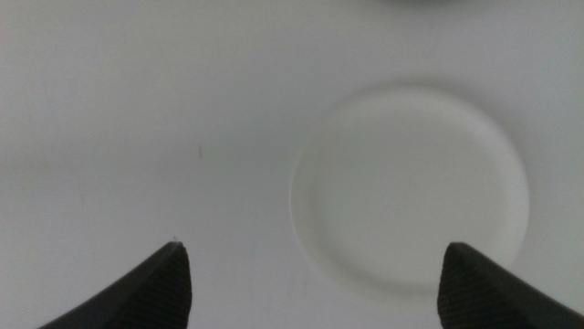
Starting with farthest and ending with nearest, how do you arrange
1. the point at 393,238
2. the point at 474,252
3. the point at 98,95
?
1. the point at 98,95
2. the point at 393,238
3. the point at 474,252

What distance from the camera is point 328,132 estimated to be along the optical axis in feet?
1.175

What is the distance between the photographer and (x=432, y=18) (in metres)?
0.368

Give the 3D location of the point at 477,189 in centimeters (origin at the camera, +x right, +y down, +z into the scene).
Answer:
(14.9, 2.1, 33.3)

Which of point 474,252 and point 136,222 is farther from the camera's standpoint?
point 136,222

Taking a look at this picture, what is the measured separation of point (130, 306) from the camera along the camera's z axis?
8.2cm

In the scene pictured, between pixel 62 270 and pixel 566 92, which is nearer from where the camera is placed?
pixel 566 92

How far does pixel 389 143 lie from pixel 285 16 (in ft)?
0.501

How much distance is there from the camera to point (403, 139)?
350 millimetres

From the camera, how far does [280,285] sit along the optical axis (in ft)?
1.109

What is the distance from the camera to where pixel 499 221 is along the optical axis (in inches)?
12.92

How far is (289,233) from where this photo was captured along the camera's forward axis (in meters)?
0.343

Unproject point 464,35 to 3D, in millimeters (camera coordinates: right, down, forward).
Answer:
(151, -112, 362)

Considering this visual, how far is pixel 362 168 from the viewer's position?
0.349m

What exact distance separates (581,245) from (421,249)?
4.80 inches

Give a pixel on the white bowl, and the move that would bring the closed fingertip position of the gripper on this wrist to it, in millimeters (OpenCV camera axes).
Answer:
(411, 186), offset (91, -13, 219)

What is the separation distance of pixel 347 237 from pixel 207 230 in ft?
0.387

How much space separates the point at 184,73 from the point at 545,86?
314 millimetres
